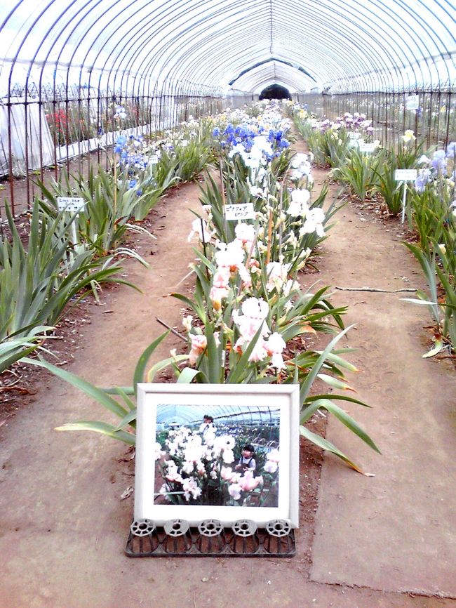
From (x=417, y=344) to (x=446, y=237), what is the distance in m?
0.74

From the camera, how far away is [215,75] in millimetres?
19781

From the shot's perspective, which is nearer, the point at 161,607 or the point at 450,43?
the point at 161,607

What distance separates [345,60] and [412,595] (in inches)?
586

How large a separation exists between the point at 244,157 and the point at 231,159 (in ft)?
4.89

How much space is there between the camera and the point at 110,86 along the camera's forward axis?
35.8 feet

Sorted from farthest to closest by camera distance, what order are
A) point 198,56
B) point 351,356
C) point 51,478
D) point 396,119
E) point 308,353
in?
point 198,56 > point 396,119 > point 351,356 > point 308,353 > point 51,478

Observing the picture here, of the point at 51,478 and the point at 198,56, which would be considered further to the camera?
the point at 198,56

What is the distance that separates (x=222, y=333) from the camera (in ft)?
6.69

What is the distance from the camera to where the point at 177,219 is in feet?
19.7

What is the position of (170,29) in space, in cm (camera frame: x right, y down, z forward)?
(-104, -499, 1094)

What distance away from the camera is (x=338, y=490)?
6.38ft

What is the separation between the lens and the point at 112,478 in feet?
6.51

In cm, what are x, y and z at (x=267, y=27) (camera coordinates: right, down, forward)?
(99, -691, 1502)

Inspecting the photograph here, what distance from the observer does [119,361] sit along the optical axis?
2.89 metres

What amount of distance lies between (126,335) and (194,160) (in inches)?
209

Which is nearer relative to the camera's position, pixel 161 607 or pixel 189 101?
pixel 161 607

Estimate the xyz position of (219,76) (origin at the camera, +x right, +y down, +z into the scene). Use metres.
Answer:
(-0.30, -7.77, 20.59)

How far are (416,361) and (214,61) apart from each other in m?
16.3

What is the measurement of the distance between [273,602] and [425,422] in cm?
111

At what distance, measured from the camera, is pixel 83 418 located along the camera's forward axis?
236 centimetres

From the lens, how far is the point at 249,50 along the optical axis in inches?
737

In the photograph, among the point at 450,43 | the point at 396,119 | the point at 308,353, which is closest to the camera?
the point at 308,353
